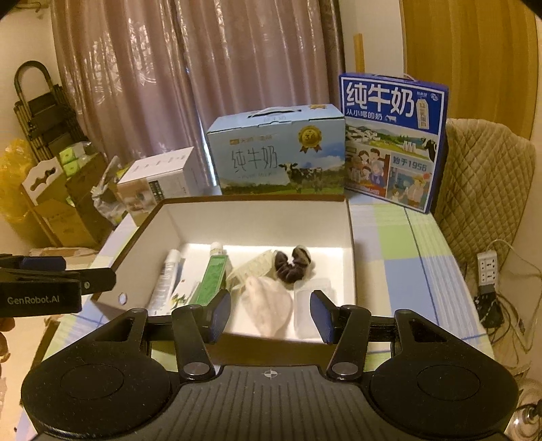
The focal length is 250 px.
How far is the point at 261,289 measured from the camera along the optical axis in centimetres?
33.0

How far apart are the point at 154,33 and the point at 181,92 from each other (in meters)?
0.445

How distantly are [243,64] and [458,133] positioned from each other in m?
1.163

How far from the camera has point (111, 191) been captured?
1.054 m

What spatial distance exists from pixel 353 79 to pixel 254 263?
408 millimetres

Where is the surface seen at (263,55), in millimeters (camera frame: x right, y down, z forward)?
(-38, -966, 1119)

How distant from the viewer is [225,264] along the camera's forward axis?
0.393 metres

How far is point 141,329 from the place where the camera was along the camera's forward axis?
0.237 ft

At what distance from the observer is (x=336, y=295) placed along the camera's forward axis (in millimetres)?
386

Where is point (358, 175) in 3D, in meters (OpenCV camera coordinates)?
(0.207, -0.140, 0.562)

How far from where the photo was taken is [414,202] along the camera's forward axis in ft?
1.654

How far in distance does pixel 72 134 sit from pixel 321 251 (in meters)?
2.026

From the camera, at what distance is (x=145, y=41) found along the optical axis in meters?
1.031

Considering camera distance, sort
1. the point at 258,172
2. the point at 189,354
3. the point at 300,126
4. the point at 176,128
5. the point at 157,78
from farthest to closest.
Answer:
1. the point at 176,128
2. the point at 157,78
3. the point at 258,172
4. the point at 300,126
5. the point at 189,354

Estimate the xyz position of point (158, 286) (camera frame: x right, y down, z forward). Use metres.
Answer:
(-0.208, 0.096, 0.434)

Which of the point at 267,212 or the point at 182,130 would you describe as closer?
the point at 267,212

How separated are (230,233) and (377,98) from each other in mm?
399

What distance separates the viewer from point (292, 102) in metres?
1.264

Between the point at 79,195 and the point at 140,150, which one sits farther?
the point at 140,150

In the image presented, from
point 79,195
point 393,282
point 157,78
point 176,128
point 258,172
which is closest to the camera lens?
point 393,282

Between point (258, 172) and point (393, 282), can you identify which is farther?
point (258, 172)

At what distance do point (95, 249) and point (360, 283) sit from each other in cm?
124.7

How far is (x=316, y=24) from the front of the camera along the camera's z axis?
0.925 meters
